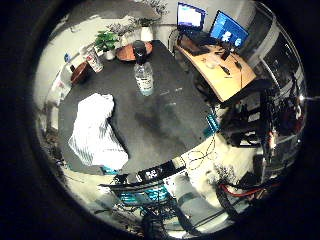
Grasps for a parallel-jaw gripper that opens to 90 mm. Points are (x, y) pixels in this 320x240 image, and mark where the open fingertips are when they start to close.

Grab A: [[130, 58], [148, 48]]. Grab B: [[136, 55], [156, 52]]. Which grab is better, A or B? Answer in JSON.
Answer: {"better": "A", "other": "finger_hits_object"}

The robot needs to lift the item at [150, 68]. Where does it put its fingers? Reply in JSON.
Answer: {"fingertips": [[130, 56], [150, 52]]}

